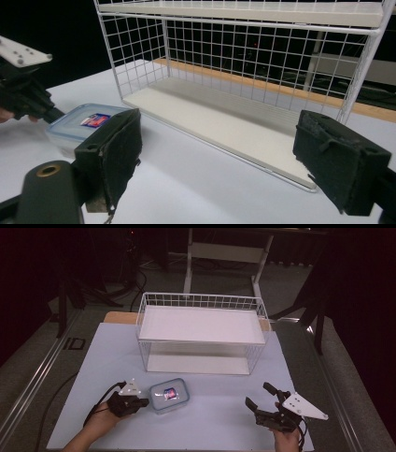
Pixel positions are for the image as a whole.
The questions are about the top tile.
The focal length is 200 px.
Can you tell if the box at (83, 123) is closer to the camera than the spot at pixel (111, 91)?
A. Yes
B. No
A.
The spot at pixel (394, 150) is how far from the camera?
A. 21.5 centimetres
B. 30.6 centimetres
B.
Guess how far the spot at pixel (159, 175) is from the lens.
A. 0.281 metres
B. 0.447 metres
A.
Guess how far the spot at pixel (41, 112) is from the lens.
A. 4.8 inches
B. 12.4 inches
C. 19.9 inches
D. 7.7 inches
B.
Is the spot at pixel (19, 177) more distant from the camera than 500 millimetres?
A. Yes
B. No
B.
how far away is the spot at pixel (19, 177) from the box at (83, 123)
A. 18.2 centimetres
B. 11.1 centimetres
B.
